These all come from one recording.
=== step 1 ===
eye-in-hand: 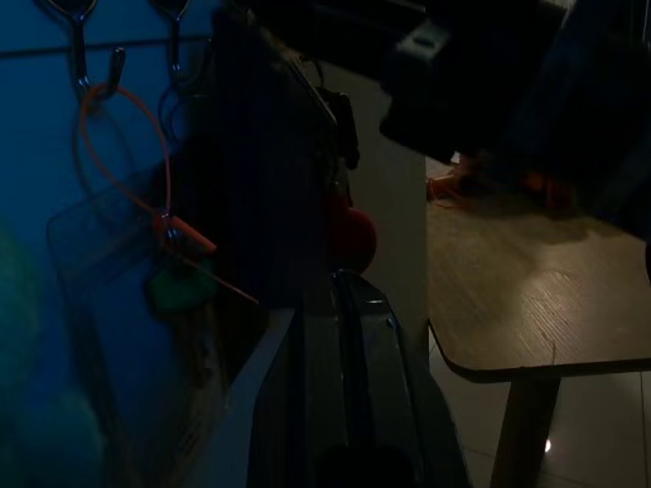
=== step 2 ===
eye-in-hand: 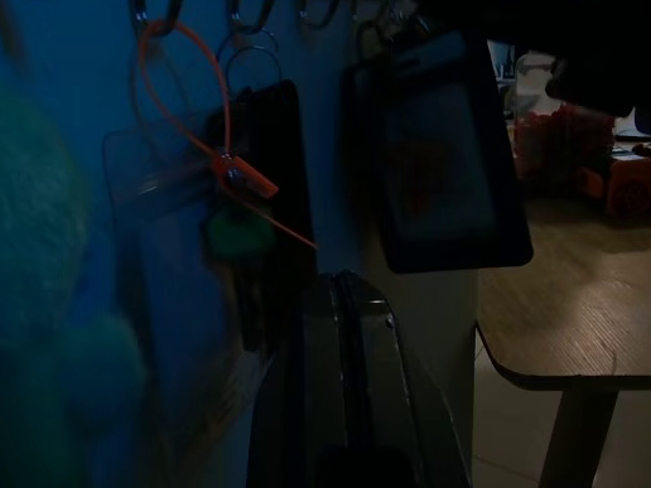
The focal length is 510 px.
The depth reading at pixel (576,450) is 557 mm.
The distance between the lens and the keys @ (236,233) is 162 mm.
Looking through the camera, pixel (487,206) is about 236 mm away.
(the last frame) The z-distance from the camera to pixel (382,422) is 70 mm.
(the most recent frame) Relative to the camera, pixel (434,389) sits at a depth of 75 mm.
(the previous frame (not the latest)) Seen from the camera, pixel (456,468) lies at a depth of 69 mm.
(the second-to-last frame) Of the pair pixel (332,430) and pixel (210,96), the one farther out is pixel (210,96).
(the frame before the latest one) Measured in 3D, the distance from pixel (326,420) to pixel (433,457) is 15 mm.
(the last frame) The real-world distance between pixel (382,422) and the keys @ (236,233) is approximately 103 mm.
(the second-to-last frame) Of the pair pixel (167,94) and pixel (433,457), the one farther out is pixel (167,94).
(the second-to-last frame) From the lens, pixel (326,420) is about 71 mm away.
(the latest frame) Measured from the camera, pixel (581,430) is 542 mm away.
